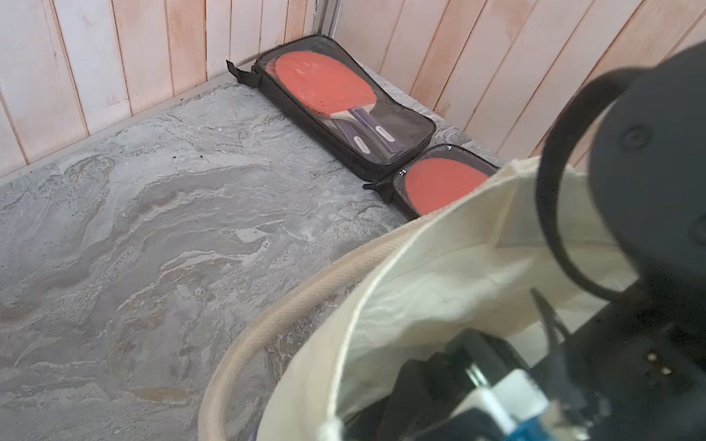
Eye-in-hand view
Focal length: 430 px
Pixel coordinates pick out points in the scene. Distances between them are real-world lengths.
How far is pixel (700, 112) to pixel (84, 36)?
Roughly 53.3 cm
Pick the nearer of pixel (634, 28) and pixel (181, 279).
Pixel (181, 279)
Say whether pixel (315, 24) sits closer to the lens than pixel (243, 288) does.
No
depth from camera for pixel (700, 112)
Roughly 10.1 cm
